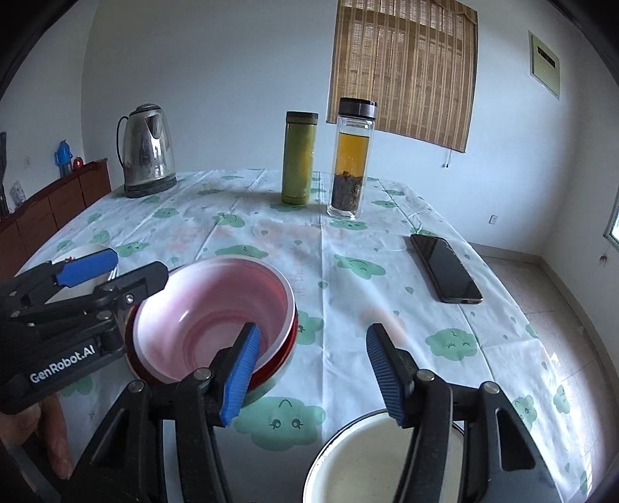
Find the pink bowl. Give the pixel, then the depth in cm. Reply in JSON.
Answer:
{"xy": [209, 321], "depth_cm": 18.8}

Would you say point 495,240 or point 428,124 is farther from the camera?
point 495,240

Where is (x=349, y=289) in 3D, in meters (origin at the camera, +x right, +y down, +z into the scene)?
(0.042, 0.026, 0.265)

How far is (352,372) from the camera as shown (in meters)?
0.183

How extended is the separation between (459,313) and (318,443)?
22.1cm

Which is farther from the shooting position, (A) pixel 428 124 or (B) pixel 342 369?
(A) pixel 428 124

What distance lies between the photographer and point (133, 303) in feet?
0.329

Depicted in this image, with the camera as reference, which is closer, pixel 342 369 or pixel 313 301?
pixel 342 369

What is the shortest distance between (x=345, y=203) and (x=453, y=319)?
0.886 feet

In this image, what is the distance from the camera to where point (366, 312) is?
240 mm

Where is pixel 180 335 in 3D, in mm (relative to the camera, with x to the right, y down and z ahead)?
(-107, 56, 166)

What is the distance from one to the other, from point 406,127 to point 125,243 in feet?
6.153

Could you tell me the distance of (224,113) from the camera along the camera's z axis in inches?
55.73

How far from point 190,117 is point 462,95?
7.110ft

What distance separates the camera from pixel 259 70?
1225mm

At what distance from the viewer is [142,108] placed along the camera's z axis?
383mm

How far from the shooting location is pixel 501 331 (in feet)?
0.732

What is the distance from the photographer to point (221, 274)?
0.187 m

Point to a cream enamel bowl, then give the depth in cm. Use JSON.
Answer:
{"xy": [371, 464], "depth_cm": 11.7}
